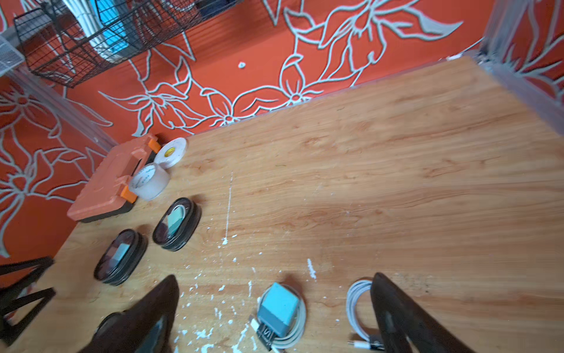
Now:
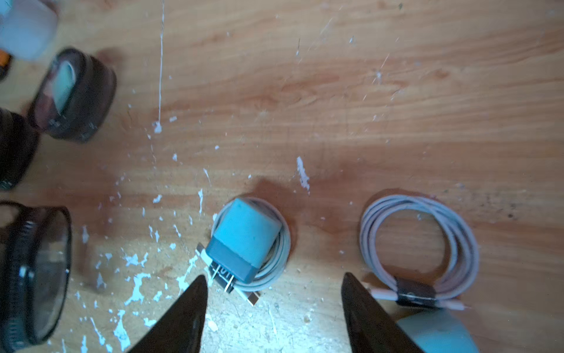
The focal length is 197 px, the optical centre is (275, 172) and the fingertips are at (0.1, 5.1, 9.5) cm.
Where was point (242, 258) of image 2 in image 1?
[278, 319]
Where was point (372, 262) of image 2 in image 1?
[354, 325]
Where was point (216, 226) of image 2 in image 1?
[261, 304]
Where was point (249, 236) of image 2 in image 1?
[283, 304]
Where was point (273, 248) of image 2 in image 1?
[295, 318]
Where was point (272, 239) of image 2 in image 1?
[295, 308]
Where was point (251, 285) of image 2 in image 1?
[282, 343]
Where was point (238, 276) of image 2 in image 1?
[276, 331]
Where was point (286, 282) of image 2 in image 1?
[305, 344]
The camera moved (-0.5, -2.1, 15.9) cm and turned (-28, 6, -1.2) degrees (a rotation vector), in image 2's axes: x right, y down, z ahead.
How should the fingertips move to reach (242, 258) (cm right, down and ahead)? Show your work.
Match in image 1: (278, 319)
Lens distortion: small, but non-square pixels can throw off triangulation
Estimated depth ≈ 14.0 cm
Right of the camera ≈ -2.4 cm
Down from the camera ≈ 5.7 cm
From the fingertips = (right, down, depth) - fingertips = (-2.4, 5.7, 14.0) - (0.1, 5.1, 9.5) = (-2.5, 0.6, 4.5) cm
Is that point where the fingertips would close? no
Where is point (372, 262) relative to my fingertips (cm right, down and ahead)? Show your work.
Match in image 1: (354, 325)
Lens distortion: small, but non-square pixels can throw off triangulation
Estimated depth ≈ 14.0 cm
Right of the camera ≈ 6.8 cm
Down from the camera ≈ 6.0 cm
From the fingertips = (right, down, depth) - fingertips = (6.8, 6.0, 14.0) - (0.1, 5.1, 9.5) = (6.7, 0.9, 4.5) cm
Is that point where the fingertips would close? no
